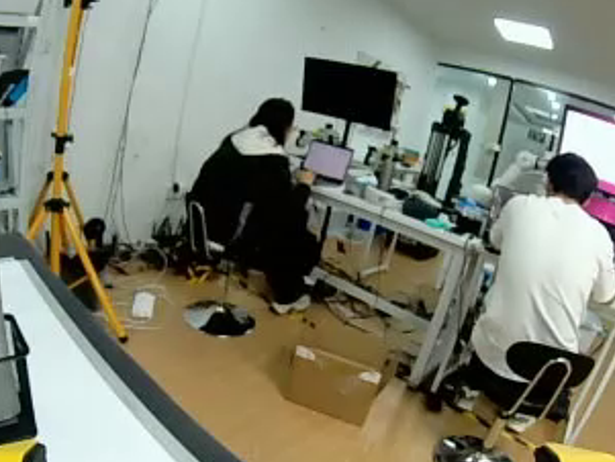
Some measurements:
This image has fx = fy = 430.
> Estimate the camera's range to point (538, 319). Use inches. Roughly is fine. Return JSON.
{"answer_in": 47}
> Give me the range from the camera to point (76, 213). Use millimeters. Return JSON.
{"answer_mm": 1986}
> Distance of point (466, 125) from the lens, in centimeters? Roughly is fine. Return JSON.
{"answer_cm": 541}
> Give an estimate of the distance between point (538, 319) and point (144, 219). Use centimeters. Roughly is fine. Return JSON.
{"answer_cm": 253}
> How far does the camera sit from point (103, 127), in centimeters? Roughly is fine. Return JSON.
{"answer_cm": 242}
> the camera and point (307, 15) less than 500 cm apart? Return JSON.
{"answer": true}
